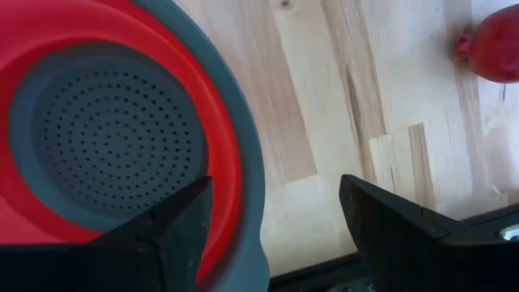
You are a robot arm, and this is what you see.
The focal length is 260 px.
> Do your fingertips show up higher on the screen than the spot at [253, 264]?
Yes
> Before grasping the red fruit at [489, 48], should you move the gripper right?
Yes
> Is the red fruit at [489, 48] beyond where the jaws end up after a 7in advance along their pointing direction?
No
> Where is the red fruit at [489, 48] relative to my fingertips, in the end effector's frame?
5.2in right; 2.2in up; 3.0in forward
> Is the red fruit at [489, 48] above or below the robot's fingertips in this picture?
Above
